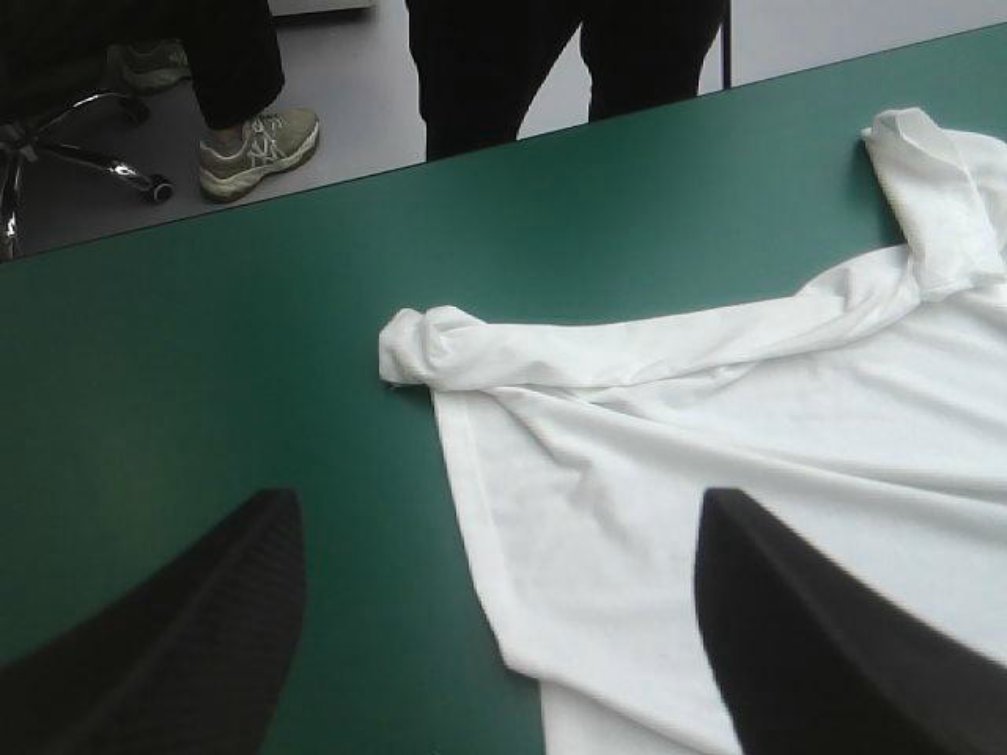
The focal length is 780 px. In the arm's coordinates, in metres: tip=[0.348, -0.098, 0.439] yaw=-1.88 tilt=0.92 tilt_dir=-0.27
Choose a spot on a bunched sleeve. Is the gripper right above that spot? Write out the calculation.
Bunched sleeve: pixel (433, 348)
Spot straight below the gripper: (546, 741)
Gap right in the picture ≈ -0.062 m
Gap up in the picture ≈ 0.234 m
Picture right, in the arm's axes = (cos(yaw), sin(yaw)) = (cos(-1.88), sin(-1.88)) = (-0.304, -0.953)
Picture up, in the arm's axes = (-sin(yaw), cos(yaw)) = (0.953, -0.304)
Move = gap right × picture right + gap up × picture up = -0.062 × (-0.304, -0.953) + 0.234 × (0.953, -0.304) = (0.242, -0.012) m
Target = tip + move = (0.348, -0.098) + (0.242, -0.012) = (0.590, -0.110) m
Distance to move = √(0.242² + (-0.012)²) = 0.242 m
Lined up (within 0.02 m)? 0.242 ≥ 0.02, so no
